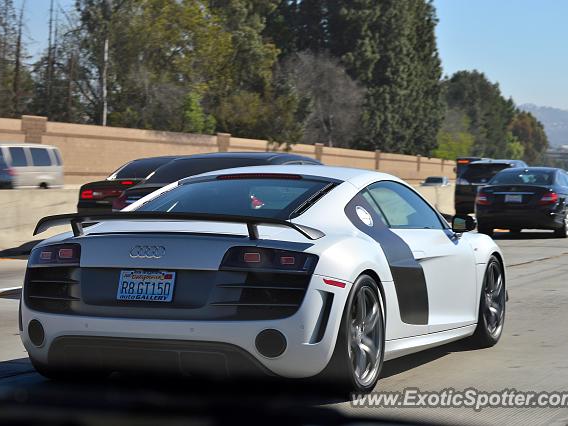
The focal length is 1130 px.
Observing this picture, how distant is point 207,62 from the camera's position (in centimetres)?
6764

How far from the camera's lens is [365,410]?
5.92m

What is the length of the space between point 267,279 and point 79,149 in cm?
4623

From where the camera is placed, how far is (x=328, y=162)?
74.3 m

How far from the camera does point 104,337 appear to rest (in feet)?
19.3

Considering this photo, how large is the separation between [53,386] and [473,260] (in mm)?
3237

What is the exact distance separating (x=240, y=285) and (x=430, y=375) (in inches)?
79.8

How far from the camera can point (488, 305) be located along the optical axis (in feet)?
27.9

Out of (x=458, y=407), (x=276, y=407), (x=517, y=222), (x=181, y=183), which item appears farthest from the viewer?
(x=517, y=222)

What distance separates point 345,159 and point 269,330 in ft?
237

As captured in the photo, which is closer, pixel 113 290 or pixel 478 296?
pixel 113 290

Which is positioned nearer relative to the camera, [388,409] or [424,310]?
[388,409]

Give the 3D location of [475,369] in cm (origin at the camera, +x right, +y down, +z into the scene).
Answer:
(127, 104, 752)

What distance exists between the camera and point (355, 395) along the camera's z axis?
6.21 m

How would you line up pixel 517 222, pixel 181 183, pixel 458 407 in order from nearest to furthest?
pixel 458 407 < pixel 181 183 < pixel 517 222

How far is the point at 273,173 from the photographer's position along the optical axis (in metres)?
7.07

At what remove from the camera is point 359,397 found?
20.5 ft

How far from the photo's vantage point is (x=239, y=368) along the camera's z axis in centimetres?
569

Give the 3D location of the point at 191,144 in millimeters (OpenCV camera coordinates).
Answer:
(-4800, -3555, 58765)

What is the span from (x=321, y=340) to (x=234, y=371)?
468 millimetres

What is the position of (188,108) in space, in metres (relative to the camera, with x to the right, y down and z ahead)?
(-5.39, -5.90, 63.92)

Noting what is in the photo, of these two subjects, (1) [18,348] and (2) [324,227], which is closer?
(2) [324,227]

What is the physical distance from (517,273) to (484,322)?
6.99 metres
